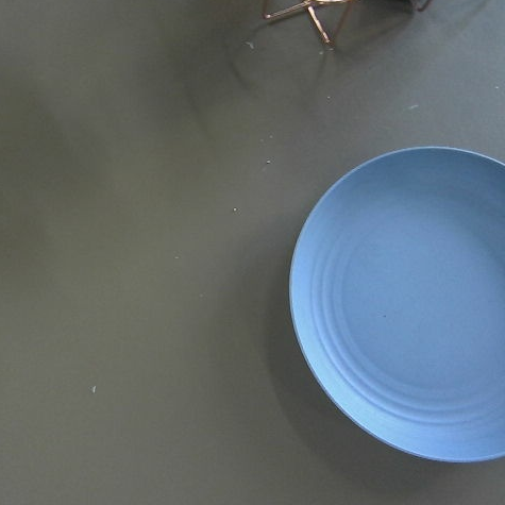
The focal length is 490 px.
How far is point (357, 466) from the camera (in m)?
0.353
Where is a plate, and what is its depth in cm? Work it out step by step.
Location: (415, 268)
Edges: (414, 149), (414, 453)
Apparent size = 453 - 149 = 304 px
Physical size ≈ 21.9 cm
Distance = focal length · physical size / apparent size = 490 · 21.9 / 304 = 35.3 cm
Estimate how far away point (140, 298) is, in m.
0.375
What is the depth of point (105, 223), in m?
0.387
